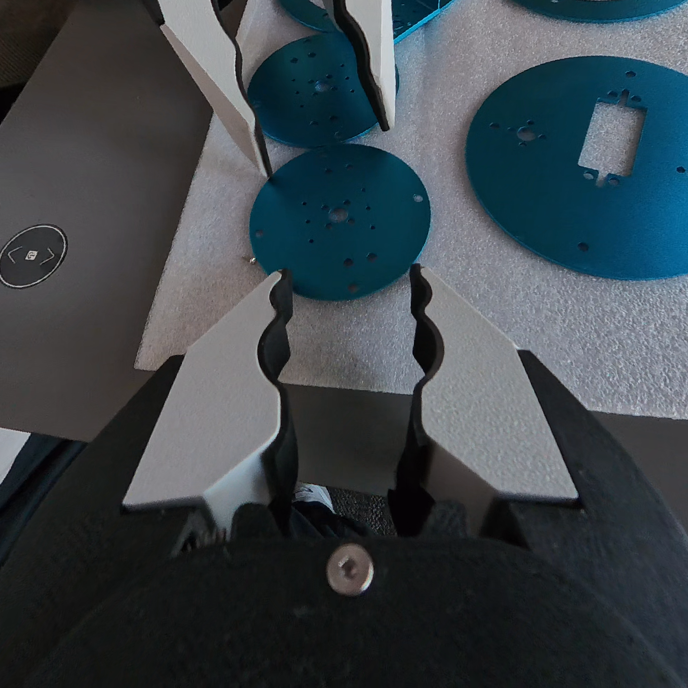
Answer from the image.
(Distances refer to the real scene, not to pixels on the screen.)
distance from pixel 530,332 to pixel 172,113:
21.3 cm
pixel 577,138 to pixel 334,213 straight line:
11.4 cm
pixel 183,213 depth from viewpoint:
17.7 cm
